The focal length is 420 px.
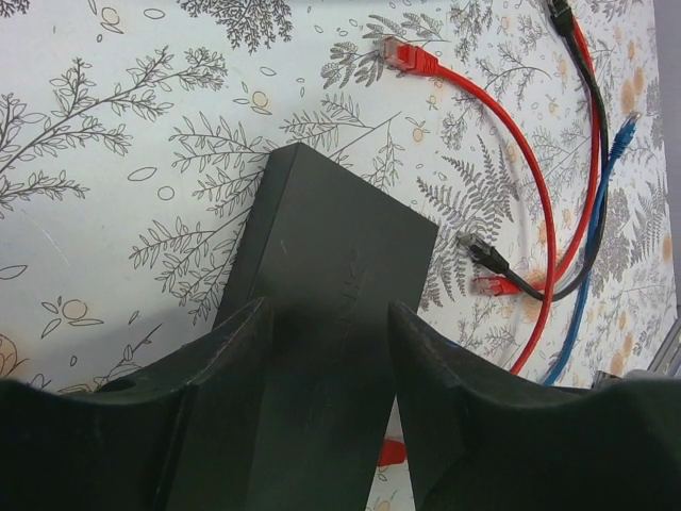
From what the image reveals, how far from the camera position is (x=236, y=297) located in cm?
17.3

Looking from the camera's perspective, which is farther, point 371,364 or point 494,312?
point 494,312

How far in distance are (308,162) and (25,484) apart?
15.5 centimetres

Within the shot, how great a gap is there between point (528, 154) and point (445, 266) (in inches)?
4.48

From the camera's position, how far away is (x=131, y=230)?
0.528 feet

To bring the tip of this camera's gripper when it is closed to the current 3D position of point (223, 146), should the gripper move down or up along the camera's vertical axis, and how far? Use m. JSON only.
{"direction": "up", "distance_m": 0.067}

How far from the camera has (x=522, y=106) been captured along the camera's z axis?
1.075 feet

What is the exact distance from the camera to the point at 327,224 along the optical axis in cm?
18.4

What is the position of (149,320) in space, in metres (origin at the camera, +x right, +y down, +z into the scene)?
(-0.073, 0.025, 0.167)

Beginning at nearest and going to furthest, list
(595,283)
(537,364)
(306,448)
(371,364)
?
(306,448), (371,364), (537,364), (595,283)

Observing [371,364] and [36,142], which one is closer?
[36,142]

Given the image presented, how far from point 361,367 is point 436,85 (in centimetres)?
18.3

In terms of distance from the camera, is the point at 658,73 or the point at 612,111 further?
the point at 658,73

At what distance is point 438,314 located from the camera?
276mm

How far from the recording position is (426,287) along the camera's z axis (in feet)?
0.877

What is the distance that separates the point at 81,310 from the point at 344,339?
0.107 meters

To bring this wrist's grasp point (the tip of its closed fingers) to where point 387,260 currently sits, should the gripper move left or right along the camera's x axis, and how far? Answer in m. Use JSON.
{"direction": "right", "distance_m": 0.029}

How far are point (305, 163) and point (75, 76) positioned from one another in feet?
0.294

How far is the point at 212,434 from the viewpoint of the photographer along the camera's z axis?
0.079 m

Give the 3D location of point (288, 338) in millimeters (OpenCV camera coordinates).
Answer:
(-18, 33, 175)

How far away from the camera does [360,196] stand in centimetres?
19.5

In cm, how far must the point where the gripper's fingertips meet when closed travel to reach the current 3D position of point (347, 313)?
4.5

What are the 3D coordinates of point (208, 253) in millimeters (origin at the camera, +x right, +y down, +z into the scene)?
(-54, -2, 180)

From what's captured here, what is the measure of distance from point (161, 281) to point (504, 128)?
269 millimetres

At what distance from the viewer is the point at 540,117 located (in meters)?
0.345

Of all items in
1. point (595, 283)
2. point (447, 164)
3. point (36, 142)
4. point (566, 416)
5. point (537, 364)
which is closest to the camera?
point (566, 416)

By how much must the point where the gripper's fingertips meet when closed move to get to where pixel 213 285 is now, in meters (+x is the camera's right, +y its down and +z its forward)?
(-0.050, -0.006, 0.033)
